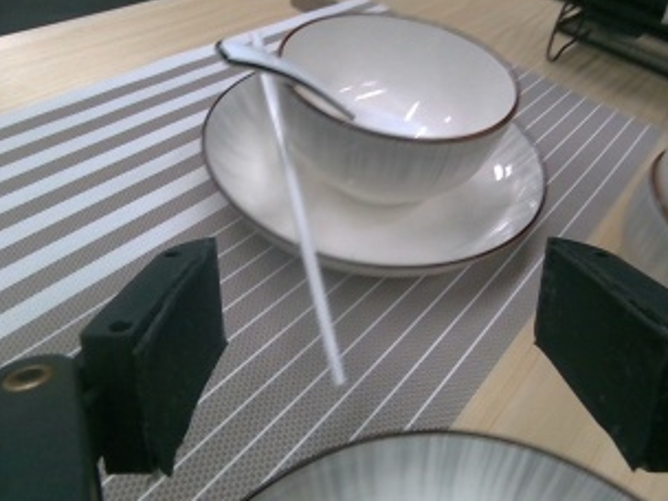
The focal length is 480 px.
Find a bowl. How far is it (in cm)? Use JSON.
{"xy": [425, 86], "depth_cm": 26.3}
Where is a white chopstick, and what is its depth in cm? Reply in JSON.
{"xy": [304, 242], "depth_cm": 19.1}
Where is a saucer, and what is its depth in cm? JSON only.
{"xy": [422, 238], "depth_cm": 24.2}
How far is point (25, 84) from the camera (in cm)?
30.9
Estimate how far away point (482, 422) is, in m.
0.19
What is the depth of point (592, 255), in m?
0.09
